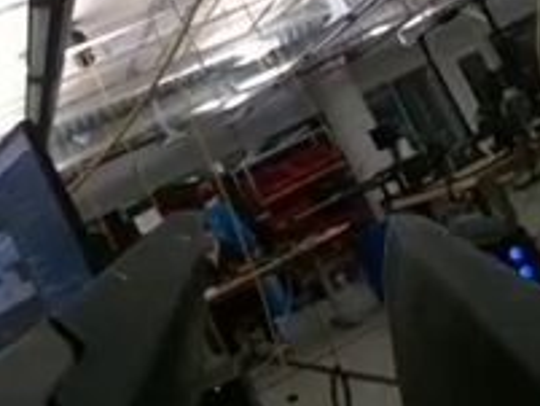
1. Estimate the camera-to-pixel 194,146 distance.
Around 19.1 feet
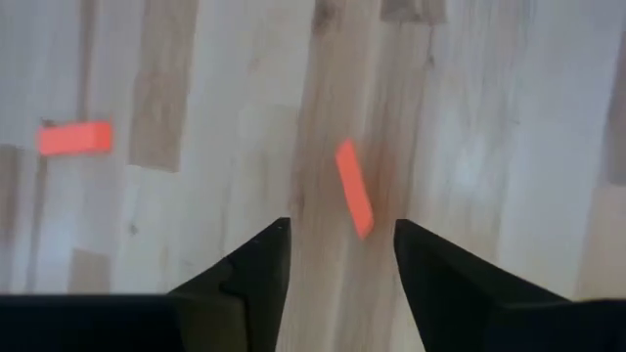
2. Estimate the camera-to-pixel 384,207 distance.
Around 0.7 feet
